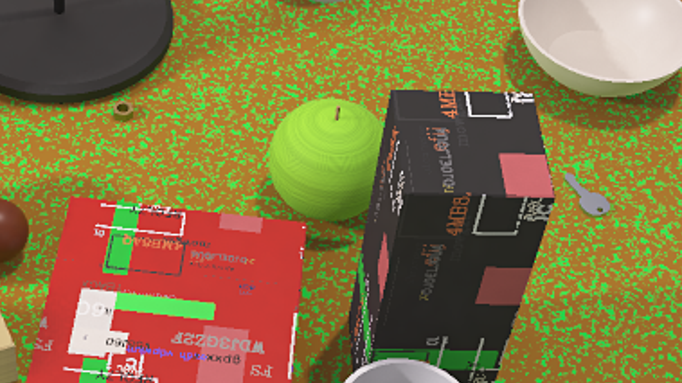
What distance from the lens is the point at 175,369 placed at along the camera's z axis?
81.3 centimetres

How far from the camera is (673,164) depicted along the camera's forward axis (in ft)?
3.312

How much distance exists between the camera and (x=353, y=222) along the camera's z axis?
3.095ft

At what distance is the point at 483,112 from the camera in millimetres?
744
